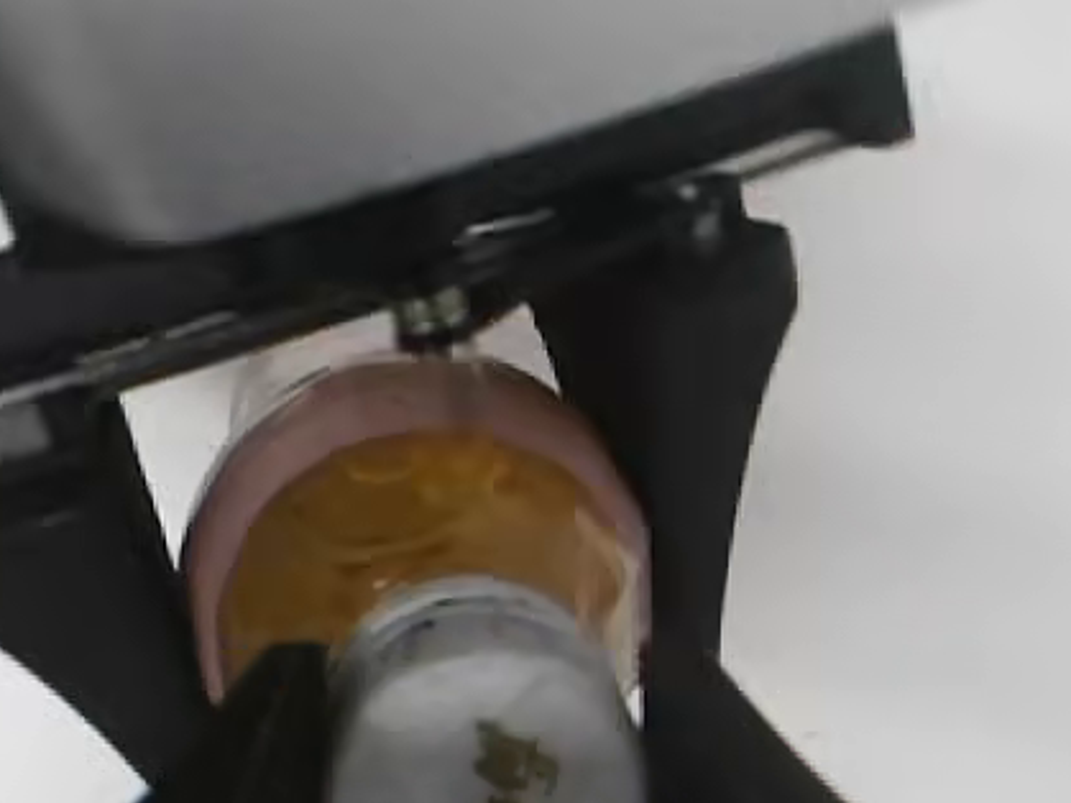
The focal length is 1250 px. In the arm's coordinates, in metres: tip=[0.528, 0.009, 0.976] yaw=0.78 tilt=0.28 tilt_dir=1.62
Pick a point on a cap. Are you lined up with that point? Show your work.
Cap: pixel (486, 801)
Where the gripper would land: (488, 742)
Offset right in the image ≈ -0.004 m
Offset up in the image ≈ 0.003 m
Image right, in the arm's axes = (cos(yaw), sin(yaw)) = (cos(0.78), sin(0.78)) = (0.711, 0.703)
Image up, in the arm's axes = (-sin(yaw), cos(yaw)) = (-0.703, 0.711)
Move = offset right × image right + offset up × image up = -0.004 × (0.711, 0.703) + 0.003 × (-0.703, 0.711) = (-0.005, -0.001) m
New position = tip + move = (0.528, 0.009) + (-0.005, -0.001) = (0.523, 0.008) m
Length of the move = √((-0.005)² + (-0.001)²) = 0.005 m
Lined up (within 0.02 m)? 0.005 < 0.02, so yes
